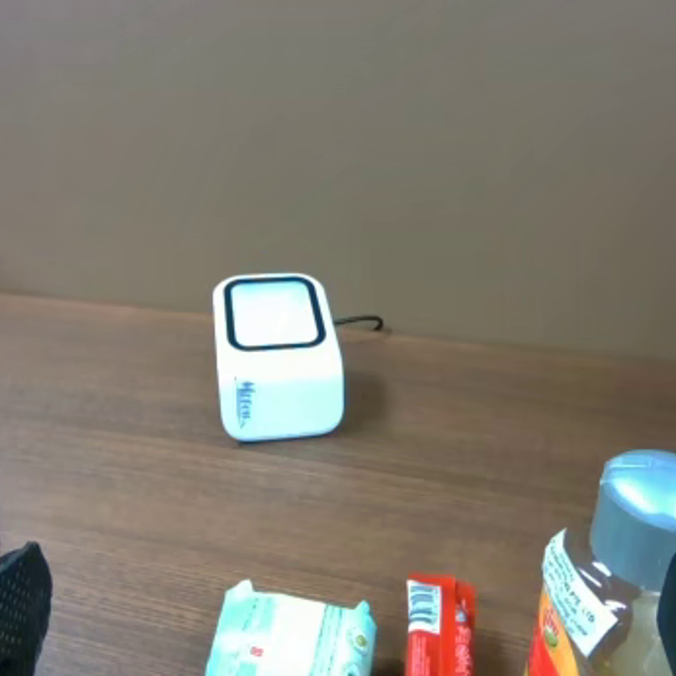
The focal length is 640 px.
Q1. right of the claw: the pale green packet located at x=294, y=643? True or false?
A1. False

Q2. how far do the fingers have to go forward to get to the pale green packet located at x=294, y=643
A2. 12.0 centimetres

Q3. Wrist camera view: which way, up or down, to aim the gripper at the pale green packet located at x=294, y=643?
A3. Down

